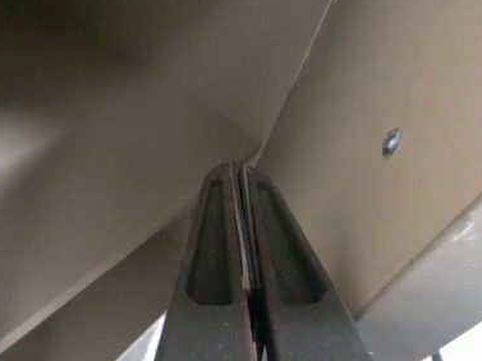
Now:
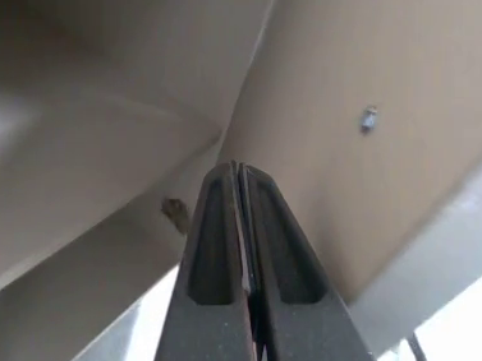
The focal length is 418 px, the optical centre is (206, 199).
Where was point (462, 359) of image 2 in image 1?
out of view
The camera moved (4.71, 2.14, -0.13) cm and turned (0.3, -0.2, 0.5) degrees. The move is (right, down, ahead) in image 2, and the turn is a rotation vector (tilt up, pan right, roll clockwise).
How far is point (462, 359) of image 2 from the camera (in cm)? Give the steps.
In image 1: out of view, so can't triangulate
Depth by eye: about 88.5 cm
